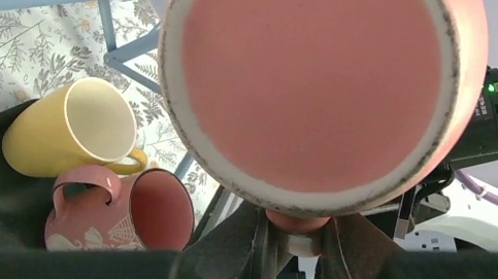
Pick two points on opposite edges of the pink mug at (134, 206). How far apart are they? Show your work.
Actual span ≈ 12.5 cm
Edge pixels: (53, 208), (191, 206)
Span in the image = √((191 - 53)² + (208 - 206)²) = 138 px
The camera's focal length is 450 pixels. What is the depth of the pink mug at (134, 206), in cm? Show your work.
Distance from the camera = focal length · actual span / span in the image = 450 · 12.5 / 138 = 40.8 cm
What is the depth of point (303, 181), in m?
0.09
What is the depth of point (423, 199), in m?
0.35
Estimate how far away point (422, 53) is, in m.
0.08
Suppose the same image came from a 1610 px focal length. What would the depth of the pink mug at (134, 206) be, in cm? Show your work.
Distance from the camera = focal length · actual span / span in the image = 1610 · 12.5 / 138 = 145.8 cm
